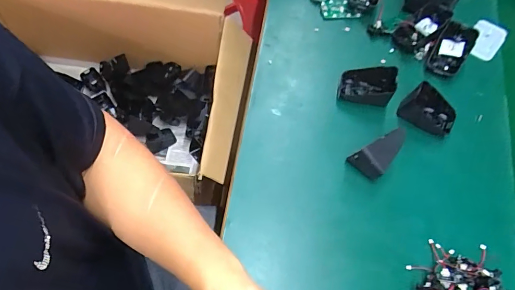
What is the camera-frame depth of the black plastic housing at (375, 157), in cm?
44.0
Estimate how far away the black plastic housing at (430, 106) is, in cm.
46.5
